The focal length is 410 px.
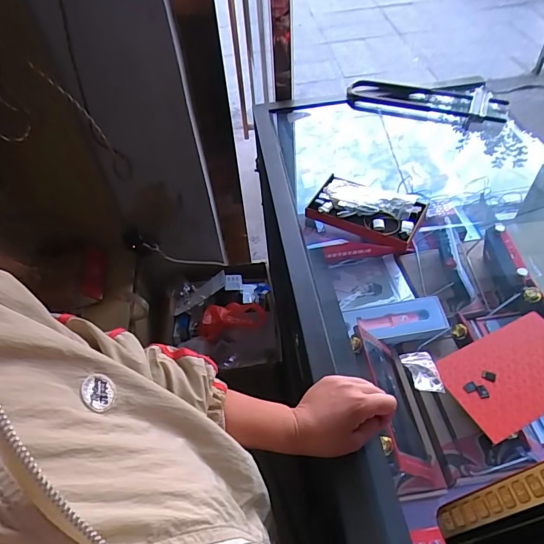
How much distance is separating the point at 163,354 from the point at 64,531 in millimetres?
284

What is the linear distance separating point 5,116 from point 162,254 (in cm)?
53.0

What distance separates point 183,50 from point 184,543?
952 millimetres

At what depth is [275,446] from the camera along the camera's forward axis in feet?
1.453

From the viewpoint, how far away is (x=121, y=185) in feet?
3.345

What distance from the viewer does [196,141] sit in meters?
1.057

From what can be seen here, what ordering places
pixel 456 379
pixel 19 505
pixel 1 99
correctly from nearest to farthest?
pixel 19 505 → pixel 456 379 → pixel 1 99

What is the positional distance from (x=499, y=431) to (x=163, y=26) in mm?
950

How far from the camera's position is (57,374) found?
22.6 cm

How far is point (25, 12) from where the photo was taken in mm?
724

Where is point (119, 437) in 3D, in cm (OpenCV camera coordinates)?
(-8.5, 9.2, 23.0)

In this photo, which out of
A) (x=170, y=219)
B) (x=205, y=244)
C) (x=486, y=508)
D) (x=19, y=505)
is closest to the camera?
(x=19, y=505)

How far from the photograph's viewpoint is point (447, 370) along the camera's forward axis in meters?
0.514

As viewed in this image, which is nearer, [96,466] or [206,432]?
[96,466]

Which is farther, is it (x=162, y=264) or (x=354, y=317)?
(x=162, y=264)

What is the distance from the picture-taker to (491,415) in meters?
0.471

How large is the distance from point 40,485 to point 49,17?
86.5cm

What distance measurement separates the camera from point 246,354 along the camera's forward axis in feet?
4.005

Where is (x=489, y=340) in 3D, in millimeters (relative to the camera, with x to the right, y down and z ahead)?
(284, 89, 536)

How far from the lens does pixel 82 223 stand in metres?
1.049

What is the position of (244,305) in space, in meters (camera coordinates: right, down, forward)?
(-0.084, 0.102, 1.252)

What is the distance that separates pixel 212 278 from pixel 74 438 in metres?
1.132
